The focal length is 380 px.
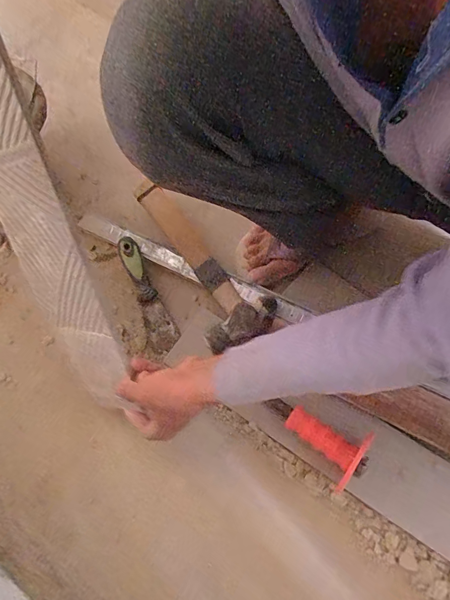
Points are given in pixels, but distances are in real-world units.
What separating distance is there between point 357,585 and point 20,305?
595 mm

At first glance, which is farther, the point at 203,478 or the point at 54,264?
the point at 203,478

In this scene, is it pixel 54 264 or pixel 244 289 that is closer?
pixel 54 264

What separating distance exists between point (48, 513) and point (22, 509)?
30 mm

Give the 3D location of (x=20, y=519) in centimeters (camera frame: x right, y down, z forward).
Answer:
(-24.2, 26.0, 45.2)

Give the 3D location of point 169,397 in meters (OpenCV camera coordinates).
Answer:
(-0.057, 0.099, 0.390)

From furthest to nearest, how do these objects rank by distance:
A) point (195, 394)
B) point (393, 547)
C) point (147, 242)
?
1. point (147, 242)
2. point (393, 547)
3. point (195, 394)

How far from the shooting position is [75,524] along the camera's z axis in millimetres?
464

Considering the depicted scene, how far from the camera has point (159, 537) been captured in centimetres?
46.0

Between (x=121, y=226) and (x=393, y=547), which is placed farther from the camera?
(x=121, y=226)

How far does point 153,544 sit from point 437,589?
1.052 ft

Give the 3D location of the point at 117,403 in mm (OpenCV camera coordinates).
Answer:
(-134, 129, 475)

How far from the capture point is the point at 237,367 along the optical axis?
384mm

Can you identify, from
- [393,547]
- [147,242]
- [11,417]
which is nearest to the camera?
[393,547]

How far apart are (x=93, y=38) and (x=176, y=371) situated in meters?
0.87

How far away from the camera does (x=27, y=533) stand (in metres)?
0.45

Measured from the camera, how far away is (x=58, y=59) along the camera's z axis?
83.4cm

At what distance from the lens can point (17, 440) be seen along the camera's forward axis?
49.9 cm

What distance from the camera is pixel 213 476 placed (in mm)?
497

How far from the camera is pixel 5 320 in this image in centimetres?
58.5

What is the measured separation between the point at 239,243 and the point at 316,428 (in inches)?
11.81

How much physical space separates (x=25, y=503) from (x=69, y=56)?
2.930 feet

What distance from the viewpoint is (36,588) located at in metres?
0.42
